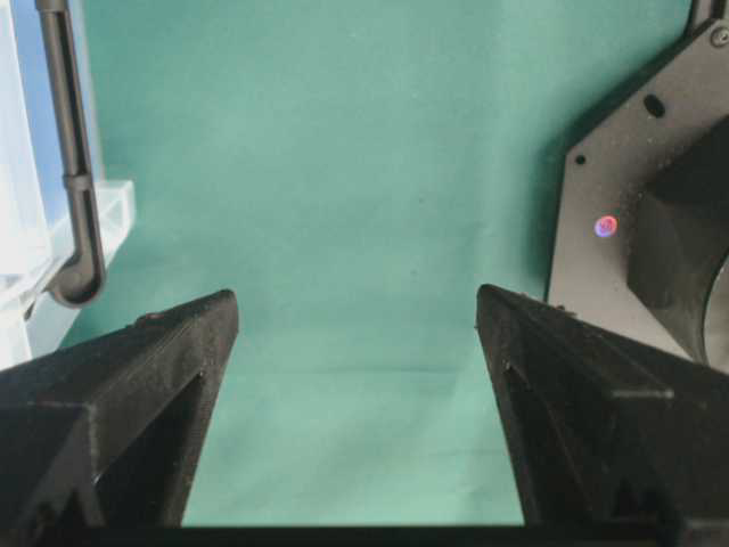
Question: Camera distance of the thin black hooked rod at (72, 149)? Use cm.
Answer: 25.6 cm

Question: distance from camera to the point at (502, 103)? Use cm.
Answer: 35.5 cm

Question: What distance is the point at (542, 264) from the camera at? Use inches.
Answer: 15.4 in

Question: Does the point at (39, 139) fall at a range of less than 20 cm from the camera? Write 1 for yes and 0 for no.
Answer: 0

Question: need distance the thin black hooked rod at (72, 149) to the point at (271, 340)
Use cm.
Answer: 17.6 cm

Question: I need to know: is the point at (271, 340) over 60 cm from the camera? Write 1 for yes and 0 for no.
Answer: 0

